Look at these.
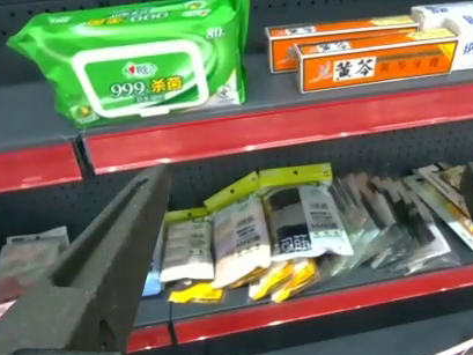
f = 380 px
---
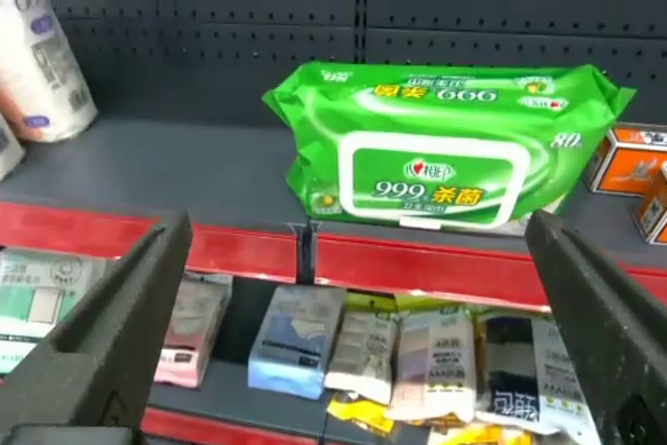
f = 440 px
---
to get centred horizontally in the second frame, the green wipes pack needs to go left.
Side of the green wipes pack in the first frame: left.
